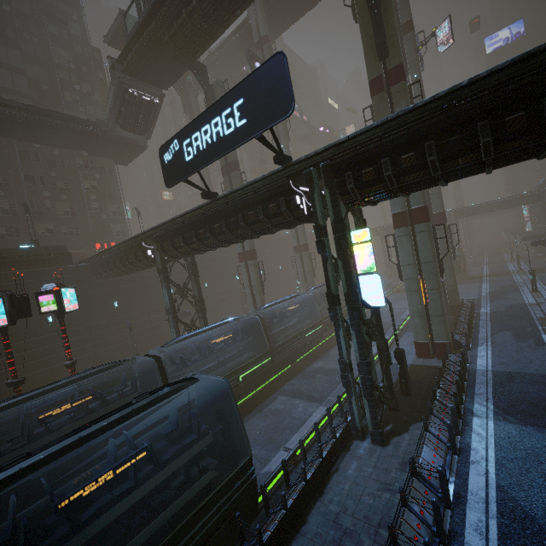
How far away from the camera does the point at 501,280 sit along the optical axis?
126 ft

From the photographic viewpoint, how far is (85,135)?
30219mm

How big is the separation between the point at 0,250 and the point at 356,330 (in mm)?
29788

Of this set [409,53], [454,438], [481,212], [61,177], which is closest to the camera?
[454,438]

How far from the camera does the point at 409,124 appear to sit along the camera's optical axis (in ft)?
30.1

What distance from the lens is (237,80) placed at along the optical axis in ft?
158

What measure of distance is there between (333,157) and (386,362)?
31.7 ft

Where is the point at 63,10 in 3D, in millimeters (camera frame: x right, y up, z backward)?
(-30064, 37657, -39188)

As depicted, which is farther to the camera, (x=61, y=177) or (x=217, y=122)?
(x=61, y=177)

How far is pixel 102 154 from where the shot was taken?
115ft

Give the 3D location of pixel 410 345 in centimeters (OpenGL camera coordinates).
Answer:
(1083, -573, -2145)

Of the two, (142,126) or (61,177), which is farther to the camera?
(61,177)

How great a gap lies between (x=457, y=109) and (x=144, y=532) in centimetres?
1388

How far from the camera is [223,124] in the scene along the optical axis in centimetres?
1052

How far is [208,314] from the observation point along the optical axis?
3822cm

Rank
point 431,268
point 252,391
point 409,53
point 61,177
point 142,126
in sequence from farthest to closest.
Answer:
point 61,177 > point 142,126 > point 409,53 > point 252,391 > point 431,268

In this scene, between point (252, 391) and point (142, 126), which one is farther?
point (142, 126)

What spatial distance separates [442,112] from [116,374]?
33.3 meters

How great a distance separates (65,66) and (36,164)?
15.2 meters

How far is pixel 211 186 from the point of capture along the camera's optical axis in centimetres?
4534

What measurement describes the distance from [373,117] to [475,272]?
141 feet

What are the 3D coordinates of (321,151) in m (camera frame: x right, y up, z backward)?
(1.77, 4.46, -10.01)

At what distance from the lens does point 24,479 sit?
32.3 ft
